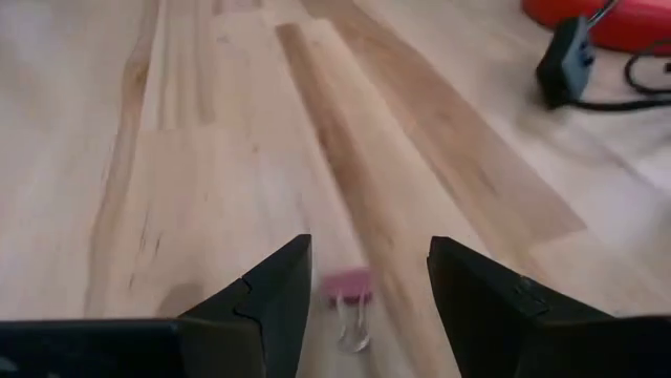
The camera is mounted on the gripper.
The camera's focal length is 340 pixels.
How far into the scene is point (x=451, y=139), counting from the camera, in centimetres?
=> 16.9 centimetres
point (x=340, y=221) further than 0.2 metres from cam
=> no
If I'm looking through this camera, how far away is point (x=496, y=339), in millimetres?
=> 68 millimetres
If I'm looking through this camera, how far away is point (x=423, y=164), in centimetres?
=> 15.7 centimetres
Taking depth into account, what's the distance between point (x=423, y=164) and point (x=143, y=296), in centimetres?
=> 12.3 centimetres
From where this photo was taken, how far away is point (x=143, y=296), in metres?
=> 0.116 metres
